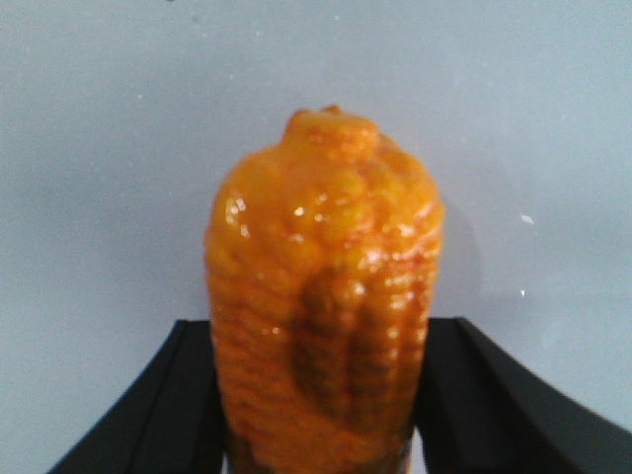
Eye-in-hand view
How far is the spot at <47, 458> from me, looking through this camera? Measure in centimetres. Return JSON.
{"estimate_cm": 16.3}

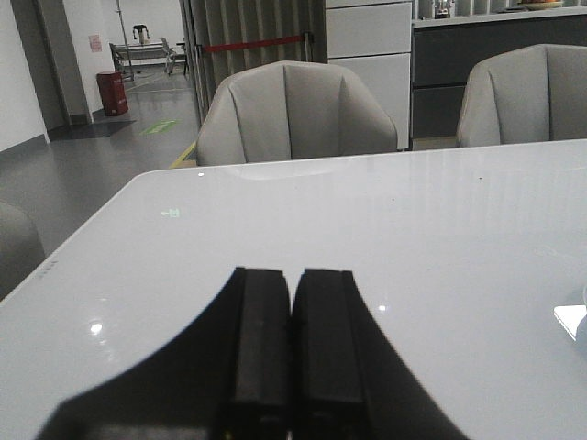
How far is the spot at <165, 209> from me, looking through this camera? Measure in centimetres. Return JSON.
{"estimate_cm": 72.1}

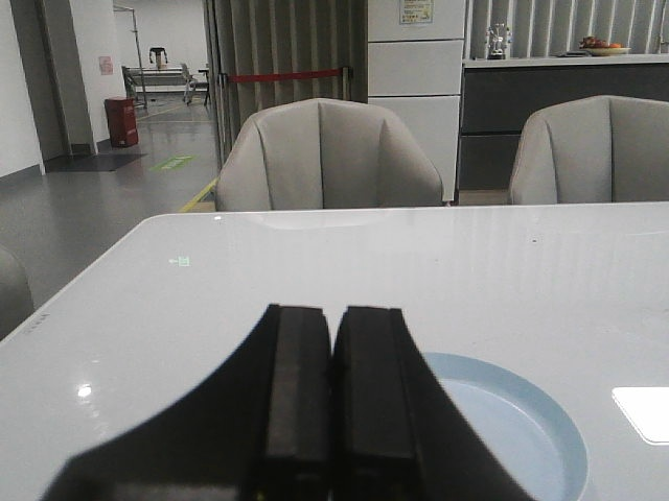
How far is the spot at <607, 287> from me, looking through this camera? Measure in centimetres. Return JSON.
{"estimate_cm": 59.4}

